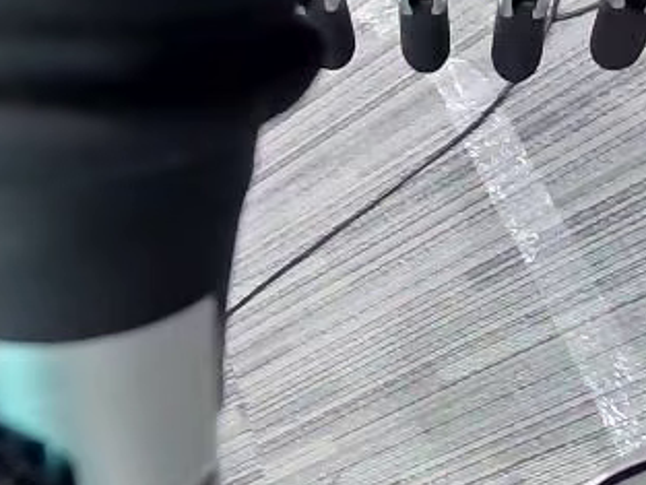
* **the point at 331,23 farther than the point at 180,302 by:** 7.2 cm
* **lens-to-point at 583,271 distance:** 55.7 cm
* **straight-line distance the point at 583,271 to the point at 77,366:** 55.8 cm
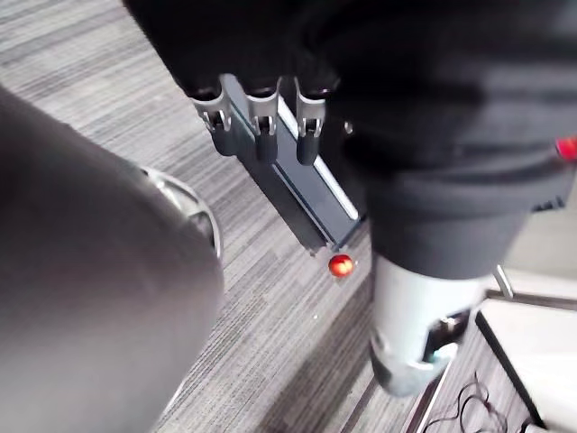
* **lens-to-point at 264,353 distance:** 61.7 cm
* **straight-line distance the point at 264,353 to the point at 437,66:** 65.9 cm
